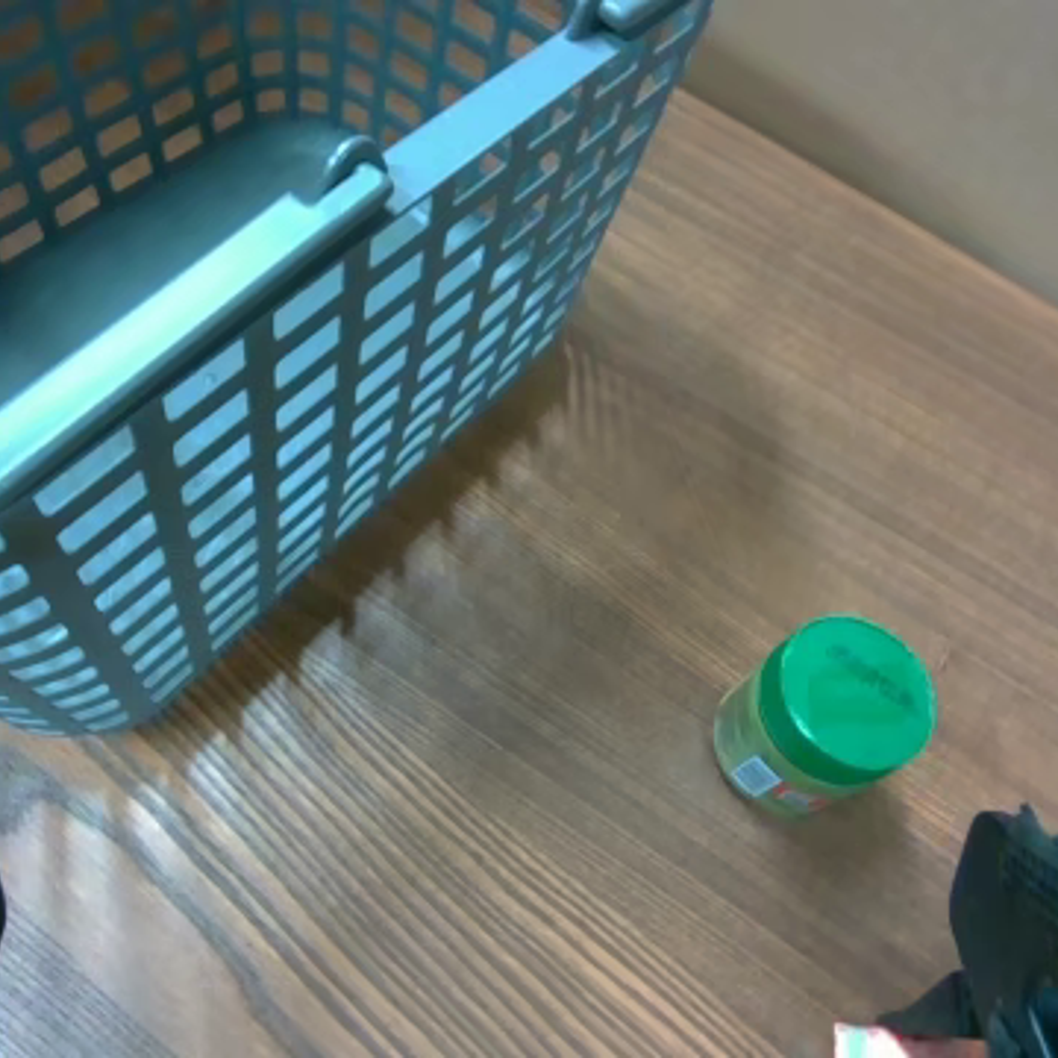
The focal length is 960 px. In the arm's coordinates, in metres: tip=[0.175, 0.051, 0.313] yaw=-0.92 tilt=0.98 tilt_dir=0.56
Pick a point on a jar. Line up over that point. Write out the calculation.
Jar: pixel (827, 718)
Spot straight below the gripper: (369, 1016)
Gap right in the picture ≈ 0.170 m
Gap up in the picture ≈ 0.103 m
Picture right, in the arm's axes = (cos(yaw), sin(yaw)) = (cos(-0.92), sin(-0.92)) = (0.606, -0.796)
Picture up, in the arm's axes = (-sin(yaw), cos(yaw)) = (0.796, 0.606)
Move = gap right × picture right + gap up × picture up = 0.170 × (0.606, -0.796) + 0.103 × (0.796, 0.606) = (0.185, -0.073) m
Target = tip + move = (0.175, 0.051) + (0.185, -0.073) = (0.360, -0.022) m
Distance to move = √(0.185² + (-0.073)²) = 0.199 m
Lined up before moving (within 0.02 m)? 0.199 ≥ 0.02, so no
